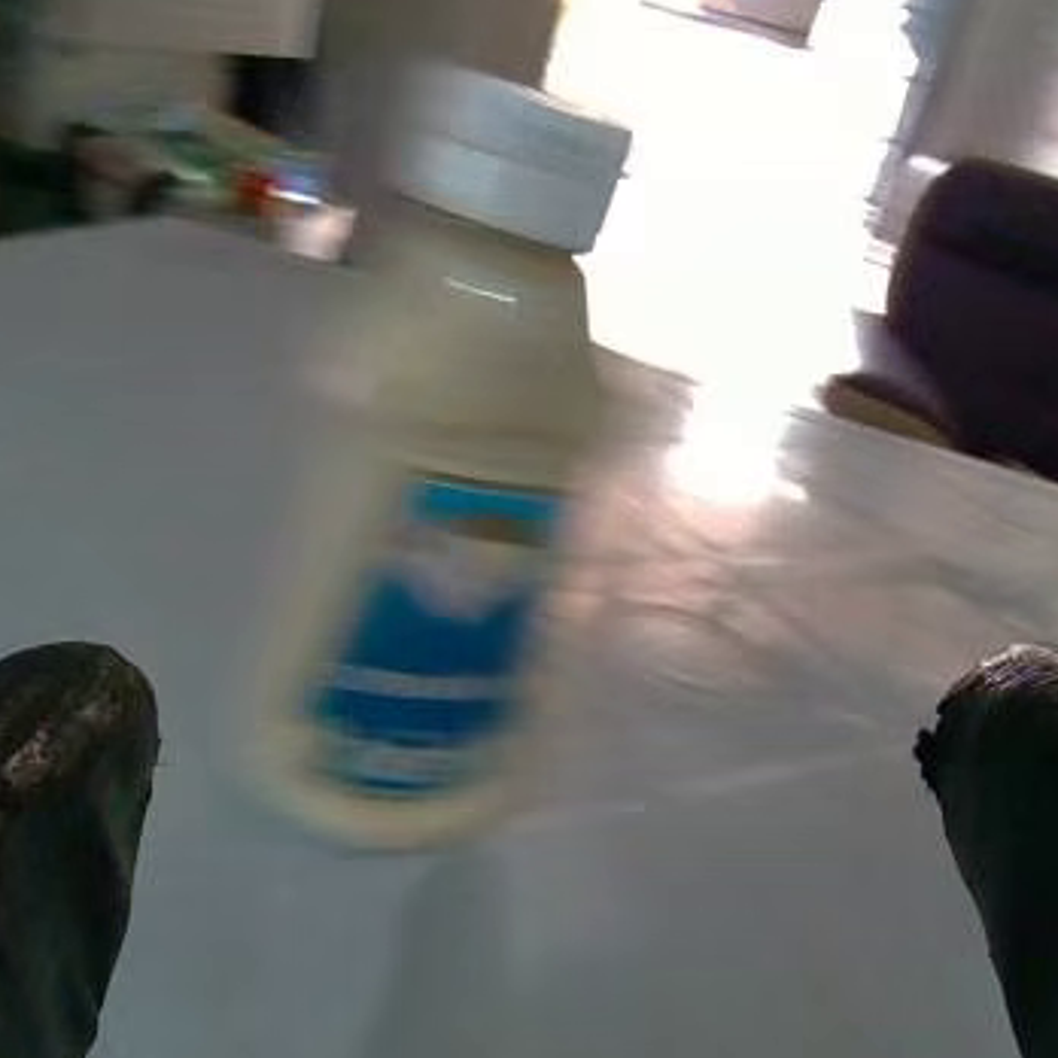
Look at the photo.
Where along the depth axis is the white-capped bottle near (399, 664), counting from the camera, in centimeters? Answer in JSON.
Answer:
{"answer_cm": 22.4}
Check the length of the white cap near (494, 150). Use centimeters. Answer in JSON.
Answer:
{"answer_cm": 3.5}
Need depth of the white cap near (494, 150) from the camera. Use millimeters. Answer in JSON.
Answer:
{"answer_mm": 189}
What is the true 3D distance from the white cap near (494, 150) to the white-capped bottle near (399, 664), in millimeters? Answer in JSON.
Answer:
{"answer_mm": 88}
